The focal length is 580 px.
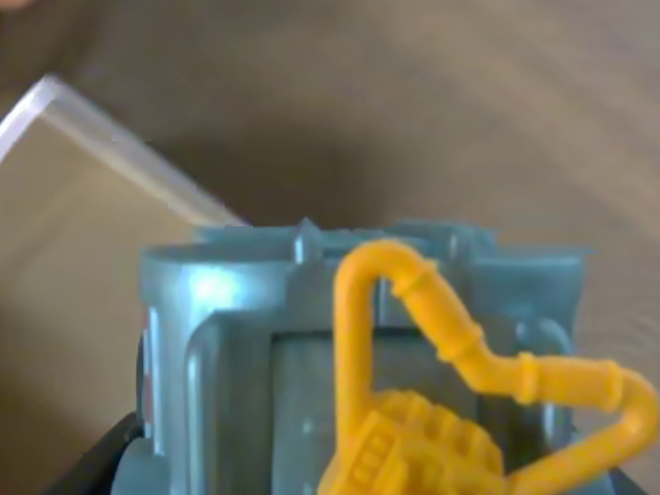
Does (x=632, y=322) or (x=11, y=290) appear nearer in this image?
(x=11, y=290)

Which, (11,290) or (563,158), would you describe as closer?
(11,290)

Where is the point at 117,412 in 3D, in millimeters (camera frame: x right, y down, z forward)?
(-111, 86, 303)

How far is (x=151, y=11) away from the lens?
30.9cm

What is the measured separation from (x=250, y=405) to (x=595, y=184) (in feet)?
1.011

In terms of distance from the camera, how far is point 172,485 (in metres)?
0.067

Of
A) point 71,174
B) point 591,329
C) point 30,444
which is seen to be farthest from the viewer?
point 591,329

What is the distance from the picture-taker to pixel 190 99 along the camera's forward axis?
310 mm

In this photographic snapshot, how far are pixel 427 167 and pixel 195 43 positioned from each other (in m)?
0.144

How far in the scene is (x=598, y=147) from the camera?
324 millimetres

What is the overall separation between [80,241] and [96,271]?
1.8cm

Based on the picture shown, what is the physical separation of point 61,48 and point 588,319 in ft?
1.067

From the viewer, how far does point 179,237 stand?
0.307 m

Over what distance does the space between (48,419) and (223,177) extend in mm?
156

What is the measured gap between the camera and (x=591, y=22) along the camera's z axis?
32.6 cm

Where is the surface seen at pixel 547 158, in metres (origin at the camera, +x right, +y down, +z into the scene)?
(0.123, -0.051, 0.322)

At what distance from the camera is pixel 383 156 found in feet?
1.036

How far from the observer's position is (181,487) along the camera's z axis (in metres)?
0.066

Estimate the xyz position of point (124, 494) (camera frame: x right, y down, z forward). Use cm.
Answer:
(-2.4, 2.9, 6.8)

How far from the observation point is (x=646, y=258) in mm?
324

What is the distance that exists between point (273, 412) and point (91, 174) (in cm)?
26.2

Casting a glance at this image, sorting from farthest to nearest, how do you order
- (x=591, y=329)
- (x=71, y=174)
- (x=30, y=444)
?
(x=591, y=329)
(x=30, y=444)
(x=71, y=174)
